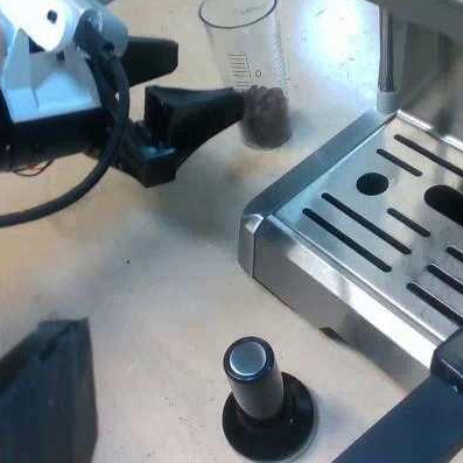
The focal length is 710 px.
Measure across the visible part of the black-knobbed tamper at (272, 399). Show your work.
True span ≈ 4.5 cm
Opposite edges: (228, 399), (311, 399)
Span in the image = 311 - 228 = 83 px
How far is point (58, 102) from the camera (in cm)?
39.0
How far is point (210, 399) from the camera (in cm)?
40.4
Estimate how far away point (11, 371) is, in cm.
8.8
